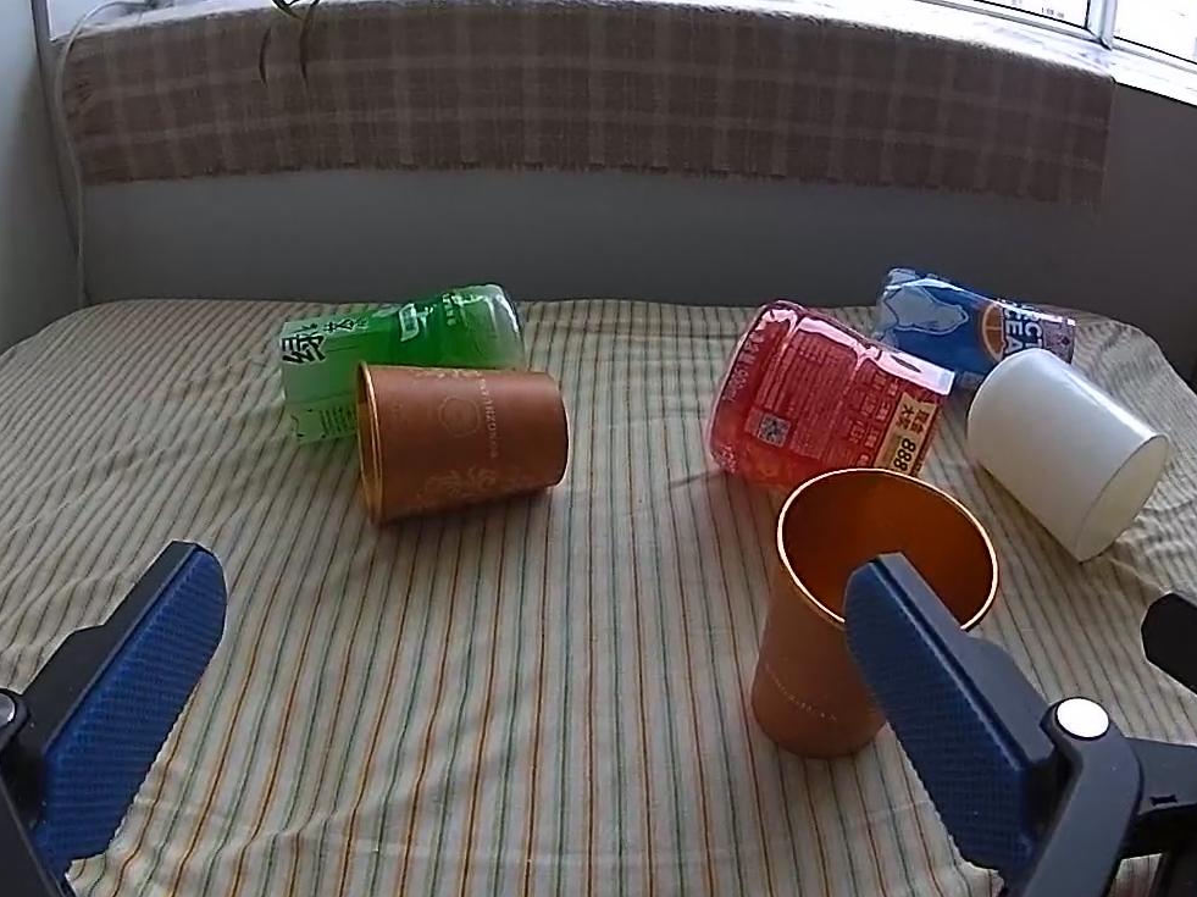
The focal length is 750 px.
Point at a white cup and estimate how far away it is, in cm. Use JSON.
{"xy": [1063, 450], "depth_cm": 27.6}
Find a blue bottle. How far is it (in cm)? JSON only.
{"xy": [965, 328], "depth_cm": 37.4}
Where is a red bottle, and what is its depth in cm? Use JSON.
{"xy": [819, 402], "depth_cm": 29.1}
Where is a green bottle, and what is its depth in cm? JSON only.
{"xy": [404, 341], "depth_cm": 35.1}
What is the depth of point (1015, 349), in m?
0.36
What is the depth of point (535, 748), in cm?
22.7
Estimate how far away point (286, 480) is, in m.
0.34
